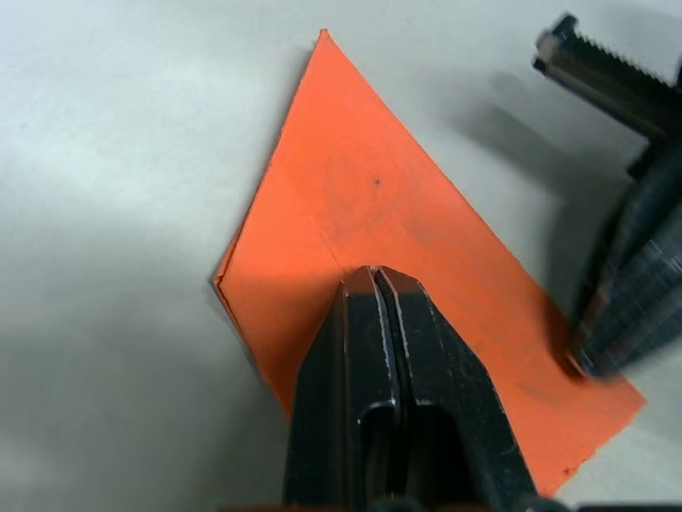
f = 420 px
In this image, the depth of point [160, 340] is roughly ninety millimetres.
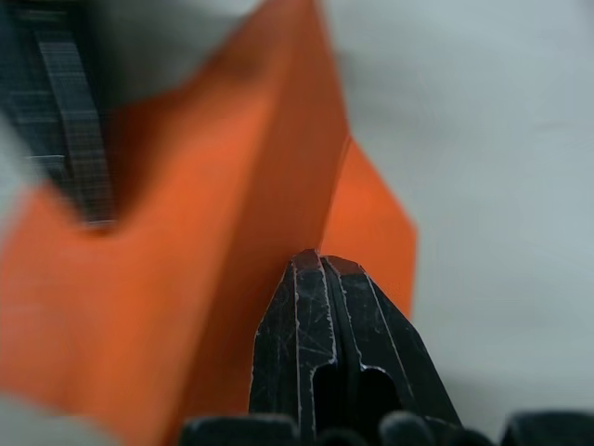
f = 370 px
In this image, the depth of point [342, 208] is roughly one hundred twelve millimetres.
